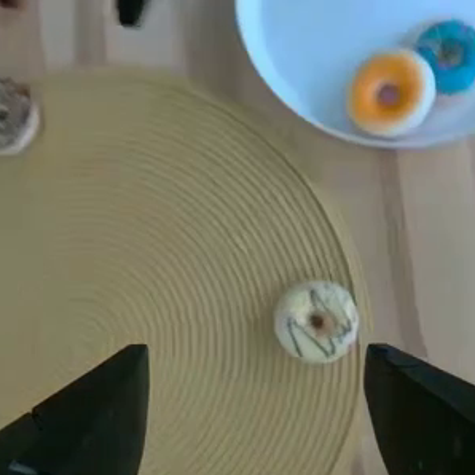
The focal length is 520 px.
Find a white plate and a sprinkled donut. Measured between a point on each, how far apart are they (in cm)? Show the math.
White plate: pixel (311, 39), depth ≈ 32.8 cm
Sprinkled donut: pixel (392, 93), depth ≈ 29.8 cm
Difference across the image ≈ 6.1 cm
Depth difference = 32.8 - 29.8 = 3.0 cm
Total distance = √(difference across the image² + depth difference²) = √(6.1² + 3.0²) = 6.8 cm
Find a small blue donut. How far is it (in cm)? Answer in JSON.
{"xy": [450, 45], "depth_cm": 30.3}
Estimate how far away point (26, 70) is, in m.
0.349
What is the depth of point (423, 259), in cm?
31.9
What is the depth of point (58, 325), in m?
0.339
